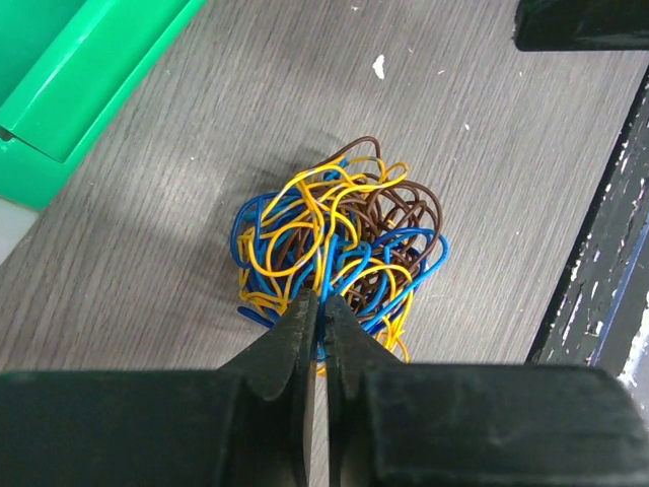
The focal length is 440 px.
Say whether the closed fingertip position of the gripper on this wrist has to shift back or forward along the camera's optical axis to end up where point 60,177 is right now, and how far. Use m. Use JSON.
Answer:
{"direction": "back", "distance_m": 0.023}

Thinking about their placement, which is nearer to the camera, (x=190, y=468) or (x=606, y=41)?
(x=190, y=468)

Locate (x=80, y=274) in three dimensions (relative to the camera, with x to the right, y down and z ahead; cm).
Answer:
(-9.1, 1.2, 16.3)

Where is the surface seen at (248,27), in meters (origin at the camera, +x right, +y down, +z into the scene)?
(-0.030, -0.087, 0.176)

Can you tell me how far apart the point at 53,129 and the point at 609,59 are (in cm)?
32.1

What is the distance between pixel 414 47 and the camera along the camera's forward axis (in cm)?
21.3

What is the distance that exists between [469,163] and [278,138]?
113mm

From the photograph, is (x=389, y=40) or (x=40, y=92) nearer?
(x=40, y=92)

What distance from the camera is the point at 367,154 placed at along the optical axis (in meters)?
0.211

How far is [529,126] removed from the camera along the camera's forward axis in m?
0.260

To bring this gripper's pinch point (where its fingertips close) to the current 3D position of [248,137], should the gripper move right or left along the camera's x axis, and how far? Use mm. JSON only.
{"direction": "left", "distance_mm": 29}

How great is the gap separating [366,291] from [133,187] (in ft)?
0.317

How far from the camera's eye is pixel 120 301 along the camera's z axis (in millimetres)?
171

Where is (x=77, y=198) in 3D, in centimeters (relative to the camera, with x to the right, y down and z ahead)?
(-9.0, -1.6, 15.8)

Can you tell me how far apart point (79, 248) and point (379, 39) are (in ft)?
0.516

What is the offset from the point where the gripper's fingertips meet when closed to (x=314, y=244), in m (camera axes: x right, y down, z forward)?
(-0.001, -0.019, 0.004)

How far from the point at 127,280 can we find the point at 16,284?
0.036 meters

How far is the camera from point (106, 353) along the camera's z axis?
0.172 metres

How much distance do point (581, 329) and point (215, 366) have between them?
10.62 inches

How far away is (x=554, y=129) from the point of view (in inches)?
10.64

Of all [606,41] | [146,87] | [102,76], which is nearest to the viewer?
[606,41]

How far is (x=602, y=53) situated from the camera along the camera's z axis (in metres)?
0.279

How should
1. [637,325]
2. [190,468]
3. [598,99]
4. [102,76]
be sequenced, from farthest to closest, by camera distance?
[637,325]
[598,99]
[102,76]
[190,468]

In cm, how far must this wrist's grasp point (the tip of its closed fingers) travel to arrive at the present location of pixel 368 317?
2.0

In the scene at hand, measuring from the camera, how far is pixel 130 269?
0.561ft

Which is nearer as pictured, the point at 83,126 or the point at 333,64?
the point at 83,126

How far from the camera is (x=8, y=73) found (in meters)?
0.140
